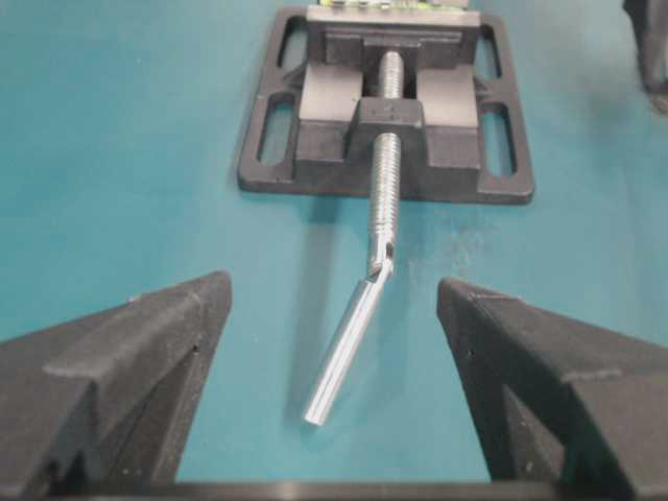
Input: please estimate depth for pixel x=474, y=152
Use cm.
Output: Approx. 36.0 cm
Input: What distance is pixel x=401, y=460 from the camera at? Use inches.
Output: Approx. 10.7 in
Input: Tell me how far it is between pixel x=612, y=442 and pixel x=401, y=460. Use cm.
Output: Approx. 19.4 cm
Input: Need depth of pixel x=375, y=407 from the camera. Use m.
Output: Approx. 0.288 m
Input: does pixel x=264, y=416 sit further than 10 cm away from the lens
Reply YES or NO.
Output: YES
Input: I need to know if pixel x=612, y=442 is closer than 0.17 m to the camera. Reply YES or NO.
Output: YES
